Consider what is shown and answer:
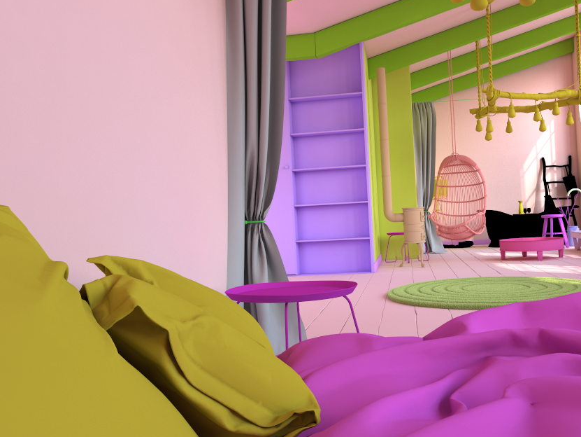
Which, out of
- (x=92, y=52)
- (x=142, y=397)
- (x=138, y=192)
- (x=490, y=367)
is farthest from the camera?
(x=138, y=192)

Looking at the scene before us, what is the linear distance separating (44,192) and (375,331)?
2.73m

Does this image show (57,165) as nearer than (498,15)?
Yes

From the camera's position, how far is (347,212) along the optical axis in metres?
8.28

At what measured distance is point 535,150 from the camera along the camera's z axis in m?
12.8

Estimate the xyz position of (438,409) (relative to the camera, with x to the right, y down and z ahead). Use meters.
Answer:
(0.30, 0.39, 1.27)

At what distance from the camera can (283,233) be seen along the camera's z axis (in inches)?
323

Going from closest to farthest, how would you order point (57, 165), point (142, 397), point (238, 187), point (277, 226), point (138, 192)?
point (142, 397)
point (57, 165)
point (138, 192)
point (238, 187)
point (277, 226)

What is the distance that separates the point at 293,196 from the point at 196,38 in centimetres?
522

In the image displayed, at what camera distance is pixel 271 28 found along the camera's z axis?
368 centimetres

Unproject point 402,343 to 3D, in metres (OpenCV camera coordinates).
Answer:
(0.32, 0.35, 1.75)

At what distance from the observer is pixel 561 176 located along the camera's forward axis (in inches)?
499

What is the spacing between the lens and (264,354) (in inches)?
50.0

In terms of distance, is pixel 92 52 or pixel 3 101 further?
pixel 92 52

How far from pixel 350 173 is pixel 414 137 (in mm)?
3544

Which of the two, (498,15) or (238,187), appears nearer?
(238,187)

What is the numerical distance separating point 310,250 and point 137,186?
6.15 metres

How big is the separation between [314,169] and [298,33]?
68.8 inches

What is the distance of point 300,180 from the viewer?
8397mm

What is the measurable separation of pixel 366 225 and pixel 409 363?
6.82m

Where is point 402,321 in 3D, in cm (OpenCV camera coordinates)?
(78, 72, 433)

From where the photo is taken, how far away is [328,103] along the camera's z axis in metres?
8.32

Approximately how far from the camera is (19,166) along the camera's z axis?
1.62m
